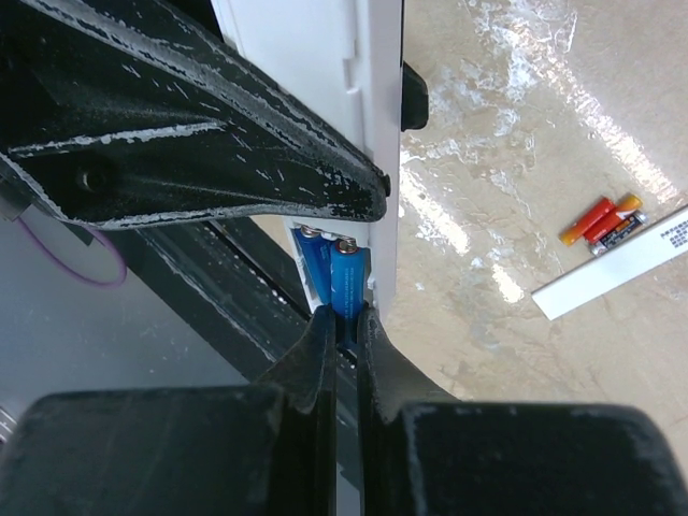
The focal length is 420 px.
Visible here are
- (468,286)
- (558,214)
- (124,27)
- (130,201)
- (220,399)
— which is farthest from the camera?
(468,286)

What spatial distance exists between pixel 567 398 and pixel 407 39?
0.331 meters

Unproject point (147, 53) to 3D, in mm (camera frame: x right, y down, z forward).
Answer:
(-34, -36, 70)

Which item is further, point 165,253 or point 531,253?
point 165,253

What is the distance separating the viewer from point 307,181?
0.088 m

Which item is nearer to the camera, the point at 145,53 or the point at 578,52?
the point at 145,53

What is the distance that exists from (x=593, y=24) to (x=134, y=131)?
301 millimetres

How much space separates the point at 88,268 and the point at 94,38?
1.548ft

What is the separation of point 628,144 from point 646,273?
0.100 metres

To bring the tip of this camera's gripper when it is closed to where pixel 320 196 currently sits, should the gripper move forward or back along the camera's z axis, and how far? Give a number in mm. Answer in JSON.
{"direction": "back", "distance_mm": 59}

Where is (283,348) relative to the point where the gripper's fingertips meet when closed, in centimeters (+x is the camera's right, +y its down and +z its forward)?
(-7.1, 7.0, 29.3)

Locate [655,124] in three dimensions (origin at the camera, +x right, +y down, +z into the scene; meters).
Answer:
(0.204, -0.095, 0.282)

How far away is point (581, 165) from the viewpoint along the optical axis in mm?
304

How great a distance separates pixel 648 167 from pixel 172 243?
416 mm

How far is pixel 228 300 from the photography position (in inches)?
17.23

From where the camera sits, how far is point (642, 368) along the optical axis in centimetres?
34.9

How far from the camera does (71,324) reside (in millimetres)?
515

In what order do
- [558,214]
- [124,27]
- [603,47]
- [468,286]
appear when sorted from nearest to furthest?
1. [124,27]
2. [603,47]
3. [558,214]
4. [468,286]

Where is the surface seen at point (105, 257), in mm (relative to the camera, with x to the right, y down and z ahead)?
(-270, -8, 458)

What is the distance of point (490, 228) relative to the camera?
340 millimetres

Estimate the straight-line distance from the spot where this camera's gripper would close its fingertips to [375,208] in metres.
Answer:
0.068

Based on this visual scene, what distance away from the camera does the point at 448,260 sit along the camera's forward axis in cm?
36.0

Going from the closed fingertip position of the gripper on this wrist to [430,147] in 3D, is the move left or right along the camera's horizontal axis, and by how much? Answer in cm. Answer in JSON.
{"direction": "right", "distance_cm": 6.2}

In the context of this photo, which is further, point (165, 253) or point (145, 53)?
point (165, 253)

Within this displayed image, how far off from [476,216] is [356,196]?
0.892 ft

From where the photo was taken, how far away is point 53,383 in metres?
0.567

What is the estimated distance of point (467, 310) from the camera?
0.373 meters
